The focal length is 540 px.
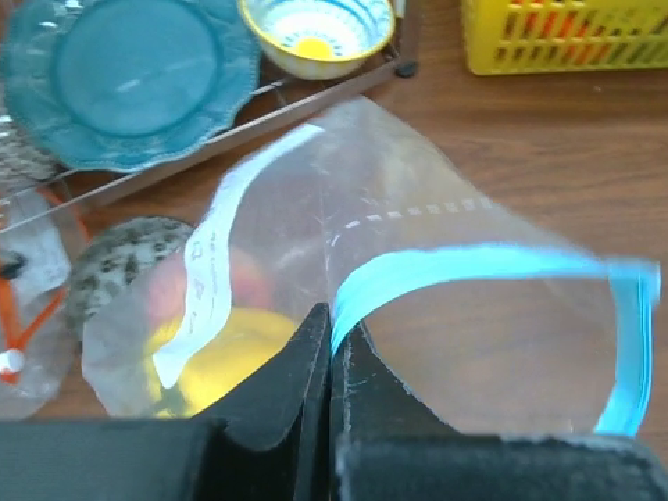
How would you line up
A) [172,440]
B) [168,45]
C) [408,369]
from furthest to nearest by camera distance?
[168,45] > [408,369] > [172,440]

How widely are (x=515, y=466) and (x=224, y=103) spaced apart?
0.430 meters

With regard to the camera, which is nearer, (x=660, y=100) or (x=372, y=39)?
(x=372, y=39)

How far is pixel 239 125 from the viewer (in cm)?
45.6

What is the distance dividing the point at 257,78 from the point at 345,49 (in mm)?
79

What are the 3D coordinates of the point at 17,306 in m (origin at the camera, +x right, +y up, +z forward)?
(-0.259, -0.045, 0.460)

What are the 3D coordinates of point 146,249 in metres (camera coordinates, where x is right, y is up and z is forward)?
(-0.145, 0.001, 0.429)

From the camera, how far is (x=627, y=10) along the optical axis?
0.372 meters

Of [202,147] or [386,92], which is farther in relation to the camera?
[386,92]

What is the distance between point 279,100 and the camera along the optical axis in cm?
46.5

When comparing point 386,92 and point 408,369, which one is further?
point 386,92

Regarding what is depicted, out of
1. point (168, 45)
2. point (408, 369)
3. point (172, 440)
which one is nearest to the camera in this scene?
point (172, 440)

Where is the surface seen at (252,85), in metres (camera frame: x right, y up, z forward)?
(-0.065, 0.132, 0.431)

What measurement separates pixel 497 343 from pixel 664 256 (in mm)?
162

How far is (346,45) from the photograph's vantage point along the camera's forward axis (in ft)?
1.510

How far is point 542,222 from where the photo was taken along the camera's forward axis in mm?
451

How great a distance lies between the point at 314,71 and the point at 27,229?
27.4 centimetres

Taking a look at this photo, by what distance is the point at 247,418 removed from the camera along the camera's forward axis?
0.080m

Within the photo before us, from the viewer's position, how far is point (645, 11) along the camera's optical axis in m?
0.374

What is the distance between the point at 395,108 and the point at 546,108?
0.138 m

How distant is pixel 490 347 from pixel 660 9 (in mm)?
283

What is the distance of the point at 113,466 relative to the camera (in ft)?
0.111

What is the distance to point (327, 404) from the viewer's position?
91 mm
